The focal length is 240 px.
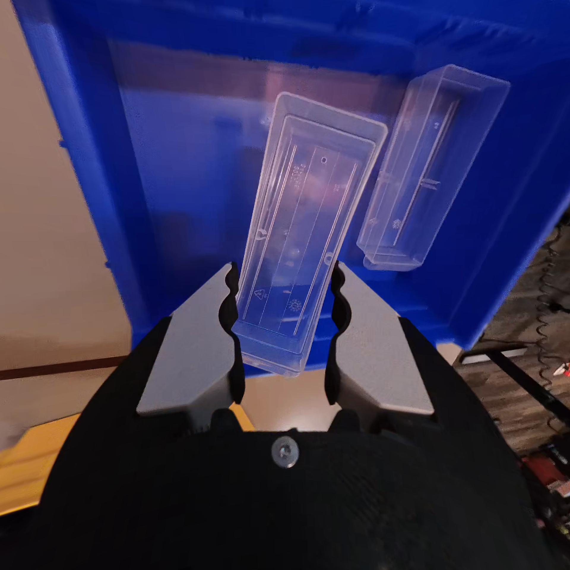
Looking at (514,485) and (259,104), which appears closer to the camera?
(514,485)

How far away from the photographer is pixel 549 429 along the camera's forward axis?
118.79 inches

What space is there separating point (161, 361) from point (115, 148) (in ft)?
0.502

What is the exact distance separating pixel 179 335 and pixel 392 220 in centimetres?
23.6

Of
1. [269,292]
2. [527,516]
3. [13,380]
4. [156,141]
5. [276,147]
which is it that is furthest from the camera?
[13,380]

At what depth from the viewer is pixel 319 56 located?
0.503 feet

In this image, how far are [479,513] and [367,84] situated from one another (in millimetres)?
239

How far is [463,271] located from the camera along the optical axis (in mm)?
211

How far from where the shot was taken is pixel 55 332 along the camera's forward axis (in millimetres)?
245

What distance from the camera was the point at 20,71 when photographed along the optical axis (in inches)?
5.74

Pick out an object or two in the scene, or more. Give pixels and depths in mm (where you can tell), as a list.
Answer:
- blue bin (191, 172): 190 mm
- clear plastic drawer (305, 228)

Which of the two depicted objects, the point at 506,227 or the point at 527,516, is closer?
the point at 527,516

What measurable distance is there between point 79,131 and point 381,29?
0.166 meters

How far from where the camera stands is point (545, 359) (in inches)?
80.02

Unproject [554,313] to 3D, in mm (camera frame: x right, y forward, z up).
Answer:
(1875, 1663, -197)

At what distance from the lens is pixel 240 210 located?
0.212 meters

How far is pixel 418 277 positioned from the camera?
26.3cm

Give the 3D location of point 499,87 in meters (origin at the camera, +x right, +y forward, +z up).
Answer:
(0.150, 0.168, 0.138)
